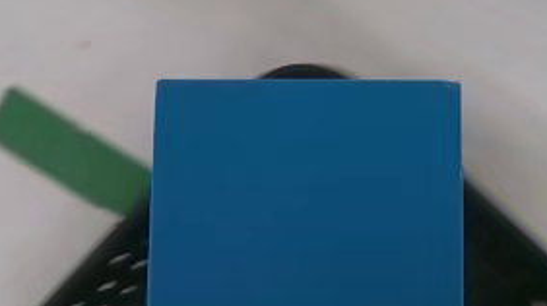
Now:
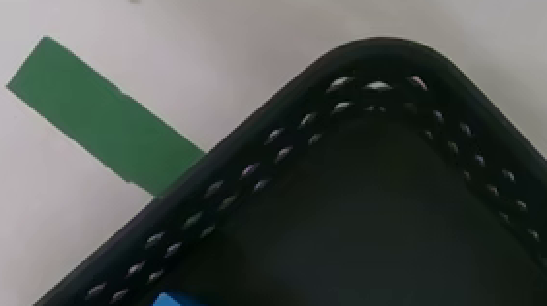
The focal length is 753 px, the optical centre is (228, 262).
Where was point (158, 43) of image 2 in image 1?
[108, 79]
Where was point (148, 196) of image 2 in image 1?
[114, 218]
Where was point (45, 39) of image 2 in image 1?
[11, 88]
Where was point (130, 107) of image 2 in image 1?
[91, 140]
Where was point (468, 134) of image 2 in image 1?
hidden
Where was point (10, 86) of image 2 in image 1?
out of view
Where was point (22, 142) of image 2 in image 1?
out of view
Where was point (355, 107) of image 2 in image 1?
hidden
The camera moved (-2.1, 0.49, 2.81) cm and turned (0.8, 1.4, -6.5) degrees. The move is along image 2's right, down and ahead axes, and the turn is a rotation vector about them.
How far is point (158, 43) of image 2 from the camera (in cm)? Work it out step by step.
Same point in image 1: (108, 79)
Lens distortion: small
Without the rotation = (108, 79) rotated by (-0.8, -1.4, 6.5) degrees = (110, 76)
Parallax in x = 110 − 158 = -48 px
Pixels from centre = 110 − 228 = -118 px
Depth = (focal length × move right − pixels from centre × move ahead) ÷ parallax = (753 × (-2.1) − (-118) × 2.81) ÷ (-48) = (-1581.3 − (-331.58)) ÷ (-48) = -1249.72 ÷ (-48) = 26.0 cm
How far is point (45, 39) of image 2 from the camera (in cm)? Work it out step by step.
Same point in image 1: (11, 88)
Lens distortion: small
Without the rotation = (11, 88) rotated by (-0.8, -1.4, 6.5) degrees = (12, 73)
Parallax in y = 73 − 39 = 34 px
Pixels from centre = 73 − 262 = -189 px
Depth = (focal length × move down − pixels from centre × move ahead) ÷ parallax = (753 × 0.49 − (-189) × 2.81) ÷ 34 = (368.97 − (-531.09)) ÷ 34 = 900.06 ÷ 34 = 26.5 cm
